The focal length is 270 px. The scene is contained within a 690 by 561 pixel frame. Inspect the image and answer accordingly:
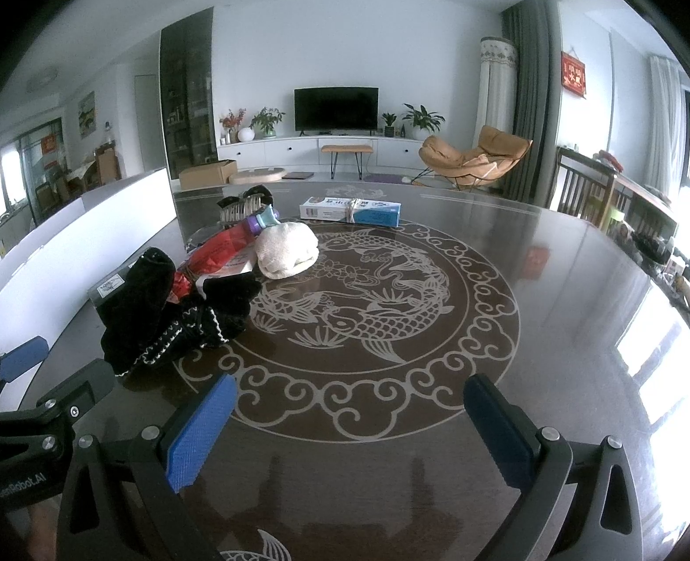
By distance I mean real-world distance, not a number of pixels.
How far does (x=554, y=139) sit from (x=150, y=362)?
256.7 centimetres

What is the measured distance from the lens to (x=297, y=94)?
92.08 inches

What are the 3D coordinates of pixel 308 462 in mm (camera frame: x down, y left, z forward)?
(98, 20, 122)

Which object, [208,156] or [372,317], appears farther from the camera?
[208,156]

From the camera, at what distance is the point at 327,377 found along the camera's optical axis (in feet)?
0.56

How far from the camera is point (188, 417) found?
0.07 metres

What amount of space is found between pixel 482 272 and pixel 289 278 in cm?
21.0

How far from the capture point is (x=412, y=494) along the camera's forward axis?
105 millimetres

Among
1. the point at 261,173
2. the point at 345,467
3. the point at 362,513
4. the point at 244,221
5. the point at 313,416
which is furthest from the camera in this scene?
the point at 261,173

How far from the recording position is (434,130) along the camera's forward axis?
7.790ft

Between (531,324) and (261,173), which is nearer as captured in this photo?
(531,324)

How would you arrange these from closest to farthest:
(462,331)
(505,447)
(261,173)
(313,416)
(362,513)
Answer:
(505,447) → (362,513) → (313,416) → (462,331) → (261,173)

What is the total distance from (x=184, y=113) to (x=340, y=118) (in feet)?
6.80

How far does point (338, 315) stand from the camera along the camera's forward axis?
22.0 centimetres

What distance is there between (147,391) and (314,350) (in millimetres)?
134

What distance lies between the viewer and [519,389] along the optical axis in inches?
6.04

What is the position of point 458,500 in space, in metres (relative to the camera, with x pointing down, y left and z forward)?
(0.115, -0.060, 0.098)

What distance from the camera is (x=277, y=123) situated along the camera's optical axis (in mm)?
2595

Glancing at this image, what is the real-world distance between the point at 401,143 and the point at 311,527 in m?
2.71

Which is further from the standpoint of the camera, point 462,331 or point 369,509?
point 462,331

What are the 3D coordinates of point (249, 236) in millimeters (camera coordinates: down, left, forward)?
(-39, 85, 228)

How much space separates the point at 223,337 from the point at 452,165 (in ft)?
6.23

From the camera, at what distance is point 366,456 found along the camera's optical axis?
0.410ft
